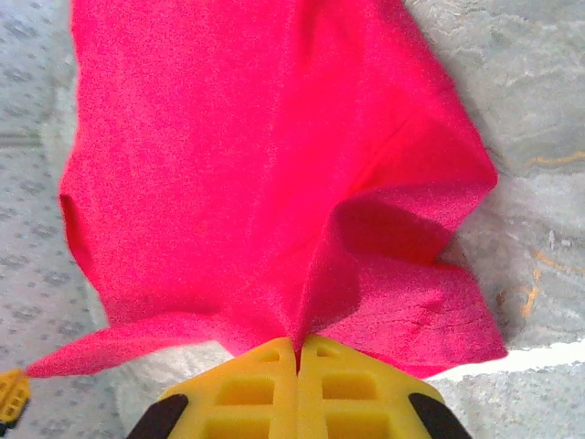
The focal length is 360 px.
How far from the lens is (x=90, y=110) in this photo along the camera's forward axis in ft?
1.55

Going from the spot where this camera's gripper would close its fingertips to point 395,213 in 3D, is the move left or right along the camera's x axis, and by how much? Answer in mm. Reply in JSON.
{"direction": "right", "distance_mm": 46}

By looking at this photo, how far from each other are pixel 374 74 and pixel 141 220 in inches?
13.13

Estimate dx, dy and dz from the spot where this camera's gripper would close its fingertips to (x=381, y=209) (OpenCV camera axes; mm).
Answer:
(40, -40, 73)

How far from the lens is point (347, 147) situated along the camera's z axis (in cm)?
18.8

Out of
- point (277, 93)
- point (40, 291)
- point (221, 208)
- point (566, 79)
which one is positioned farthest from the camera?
point (40, 291)

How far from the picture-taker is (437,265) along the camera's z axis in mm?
167

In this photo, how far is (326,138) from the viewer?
0.20 meters

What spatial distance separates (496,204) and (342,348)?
0.11m

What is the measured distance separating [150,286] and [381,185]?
0.35m

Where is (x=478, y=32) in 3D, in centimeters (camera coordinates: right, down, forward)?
(7.5, -7.6, 14.4)

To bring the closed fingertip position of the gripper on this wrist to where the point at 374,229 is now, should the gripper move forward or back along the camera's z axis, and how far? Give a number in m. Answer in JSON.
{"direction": "forward", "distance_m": 0.077}

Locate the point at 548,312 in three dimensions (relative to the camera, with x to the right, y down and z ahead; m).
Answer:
(0.103, 0.037, 0.143)

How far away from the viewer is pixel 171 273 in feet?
1.25

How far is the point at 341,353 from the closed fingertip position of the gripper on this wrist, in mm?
17

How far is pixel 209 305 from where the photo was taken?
335 mm

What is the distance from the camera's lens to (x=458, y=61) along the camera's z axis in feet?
0.50

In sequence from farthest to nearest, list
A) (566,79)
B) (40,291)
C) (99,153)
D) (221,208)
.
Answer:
(40,291), (99,153), (221,208), (566,79)

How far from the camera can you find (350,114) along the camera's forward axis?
187 mm

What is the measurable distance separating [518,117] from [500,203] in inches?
1.37

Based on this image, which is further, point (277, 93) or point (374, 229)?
point (277, 93)

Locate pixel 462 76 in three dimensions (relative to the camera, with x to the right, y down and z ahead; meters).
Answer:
(0.072, -0.061, 0.151)

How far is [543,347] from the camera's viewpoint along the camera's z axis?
0.15 m

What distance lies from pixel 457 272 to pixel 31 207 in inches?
37.19

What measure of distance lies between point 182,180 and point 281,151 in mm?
142

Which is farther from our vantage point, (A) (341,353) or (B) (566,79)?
(B) (566,79)
